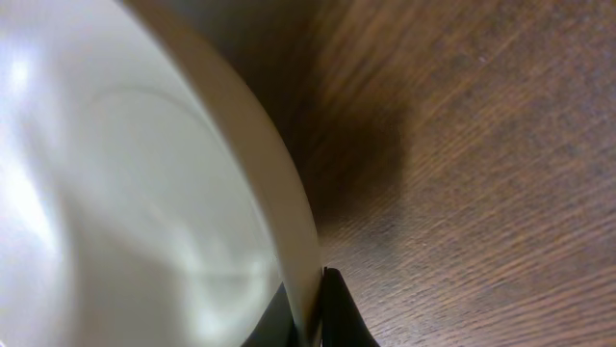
Question: Could you estimate how far the surface at (476, 158) is from the camera? Report lengths in millimeters.
Answer: 93 mm

Question: How far is the surface at (316, 311) from me, looking through this camera? Report lengths in millimeters.
Answer: 73 mm

Question: Tell me the distance from the camera to the surface at (16, 96). Report lengths in millimeters.
Answer: 141 mm

Question: What's the camera's distance to the surface at (153, 155)? Report lengths in millimeters.
Answer: 137 mm

Question: Tell me how far into the scene the surface at (121, 196) sits, measured from the camera. Report lengths in millimeters.
Answer: 151 mm

Question: Looking at this photo, is the surface at (517, 22) or the surface at (337, 202) farther from where the picture was taken?
Answer: the surface at (337, 202)

Question: Any idea how far the surface at (476, 158) is from the surface at (121, 196)? Report lengths in millimeters.
Answer: 153 mm

